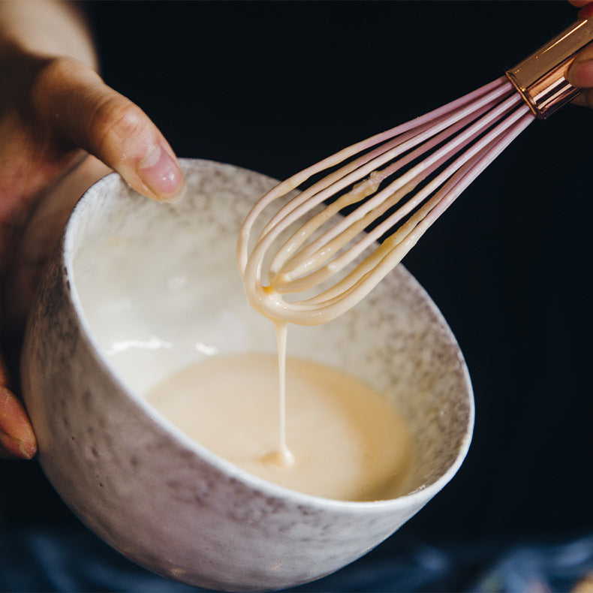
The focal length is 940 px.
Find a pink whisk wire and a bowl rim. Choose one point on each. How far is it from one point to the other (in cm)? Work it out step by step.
Pink whisk wire: pixel (361, 185), depth ~ 33.8 cm
Bowl rim: pixel (201, 450), depth ~ 25.7 cm
Gap across the image ~ 9.6 cm
Depth gap = 33.8 - 25.7 = 8.1 cm
Distance = sqrt(gap across the image**2 + depth gap**2) = sqrt(9.6**2 + 8.1**2) = 12.6 cm
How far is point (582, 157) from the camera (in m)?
0.42
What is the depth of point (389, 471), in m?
0.37
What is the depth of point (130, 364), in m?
0.41
